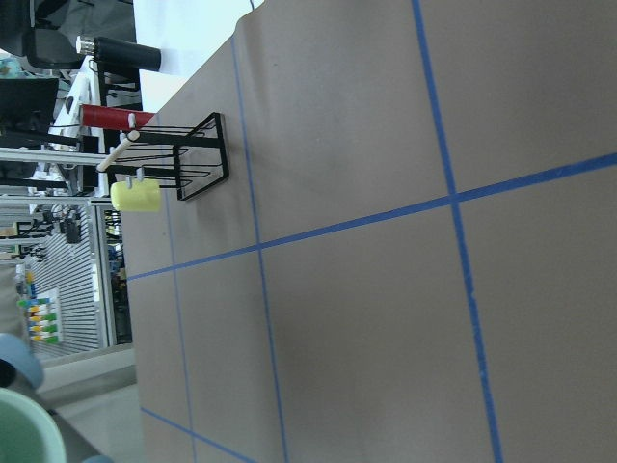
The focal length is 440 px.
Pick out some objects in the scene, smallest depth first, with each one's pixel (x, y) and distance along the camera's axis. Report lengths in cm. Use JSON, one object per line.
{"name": "yellow cup", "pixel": [145, 196], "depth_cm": 90.9}
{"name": "black wire rack", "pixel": [190, 161], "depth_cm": 99.3}
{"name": "black cylindrical bottle", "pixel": [104, 49], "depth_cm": 129.2}

